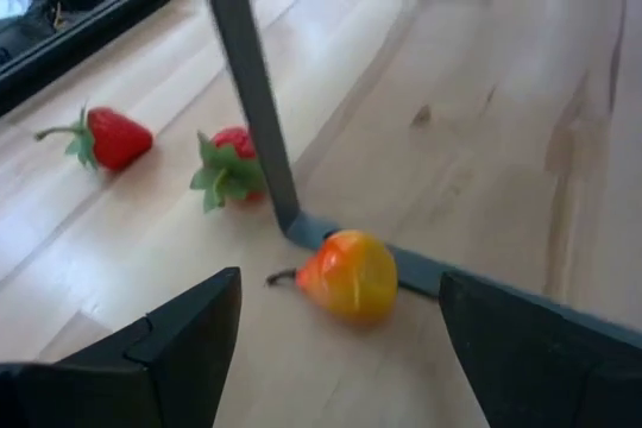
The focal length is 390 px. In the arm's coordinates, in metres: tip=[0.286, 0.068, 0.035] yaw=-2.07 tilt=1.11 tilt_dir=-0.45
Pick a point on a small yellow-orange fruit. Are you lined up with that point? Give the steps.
Small yellow-orange fruit: at (347, 276)
Where the gripper would land if lowered straight down: (344, 321)
Gap right in the picture ≈ 0.002 m
Gap up in the picture ≈ 0.011 m
Picture right, in the arm's axes = (cos(yaw), sin(yaw)) = (cos(-2.07), sin(-2.07)) = (-0.479, -0.878)
Picture up, in the arm's axes = (-sin(yaw), cos(yaw)) = (0.878, -0.479)
Move = gap right · picture right + gap up · picture up = 0.002 · (-0.479, -0.878) + 0.011 · (0.878, -0.479) = (0.009, -0.007) m
Goal = tip + move = (0.286, 0.068) + (0.009, -0.007) = (0.295, 0.061) m
Distance to move = √(0.009² + (-0.007)²) = 0.011 m
Lined up (within 0.02 m)? 0.011 < 0.02, so yes
